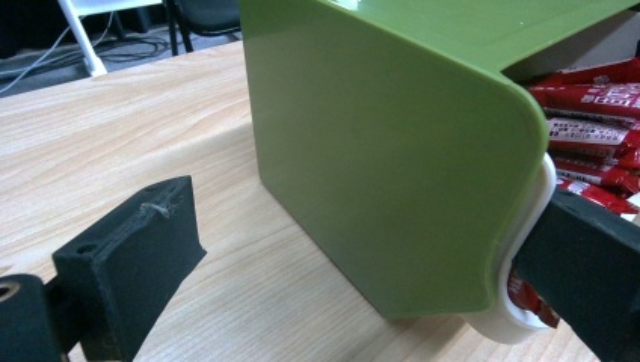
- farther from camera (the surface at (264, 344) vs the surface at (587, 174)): the surface at (264, 344)
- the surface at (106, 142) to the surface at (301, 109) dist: 18.7 cm
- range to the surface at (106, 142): 24.7 cm
